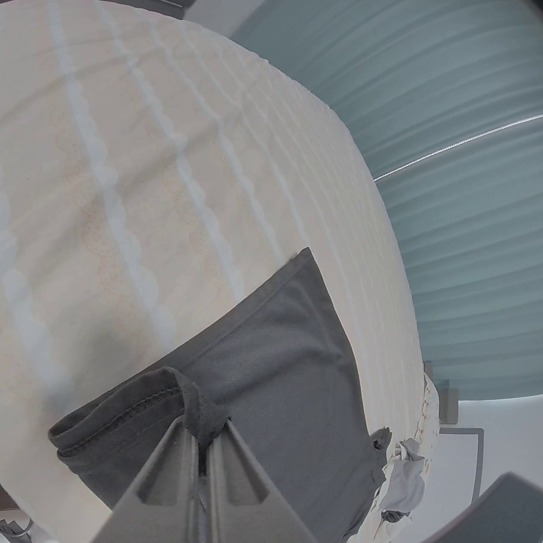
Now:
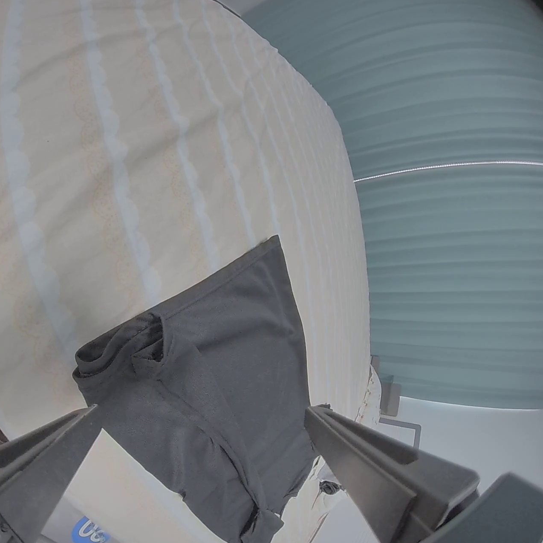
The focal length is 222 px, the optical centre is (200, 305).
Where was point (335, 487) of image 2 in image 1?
[398, 515]
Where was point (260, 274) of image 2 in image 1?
[295, 295]
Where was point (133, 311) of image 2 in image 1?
[144, 360]
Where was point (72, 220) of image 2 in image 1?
[60, 261]
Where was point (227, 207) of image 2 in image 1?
[246, 224]
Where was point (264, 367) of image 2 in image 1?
[313, 402]
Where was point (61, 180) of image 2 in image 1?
[45, 218]
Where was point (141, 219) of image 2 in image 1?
[143, 251]
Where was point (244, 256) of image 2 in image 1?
[273, 277]
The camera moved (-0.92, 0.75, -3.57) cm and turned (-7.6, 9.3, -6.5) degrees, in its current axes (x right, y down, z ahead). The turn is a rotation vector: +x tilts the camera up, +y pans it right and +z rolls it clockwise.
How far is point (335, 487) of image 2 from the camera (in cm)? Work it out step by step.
In image 1: (398, 515)
Lens distortion: too large to triangulate
Estimated depth ≈ 61.3 cm
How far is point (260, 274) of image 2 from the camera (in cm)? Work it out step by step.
In image 1: (295, 295)
Lens distortion: small
With the camera's turn undone = (295, 295) rotated by (7.6, -9.3, 6.5) degrees = (258, 275)
Parallax in x = 258 - 260 = -2 px, too small to triangulate
Estimated depth ≈ 27.7 cm
